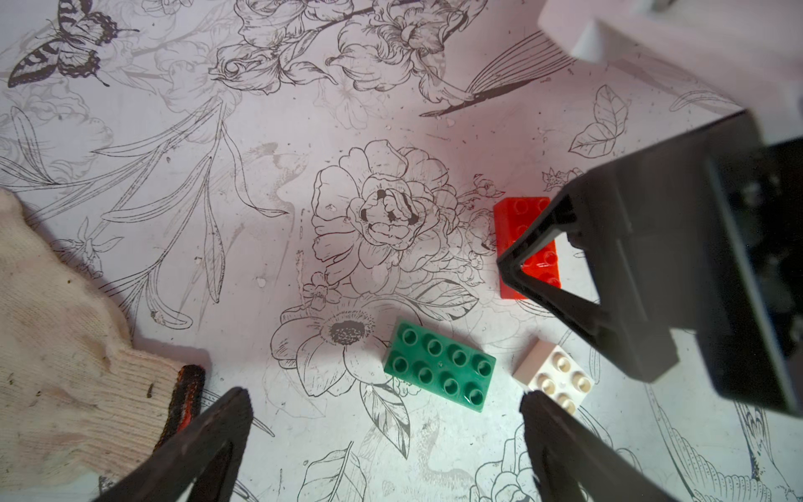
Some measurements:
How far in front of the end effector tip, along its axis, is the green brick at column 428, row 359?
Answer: The green brick at column 428, row 359 is 0.062 metres ahead.
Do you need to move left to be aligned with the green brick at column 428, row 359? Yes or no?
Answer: No
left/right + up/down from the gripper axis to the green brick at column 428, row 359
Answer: It's 0.024 metres to the right and 0.048 metres down in the gripper's frame.
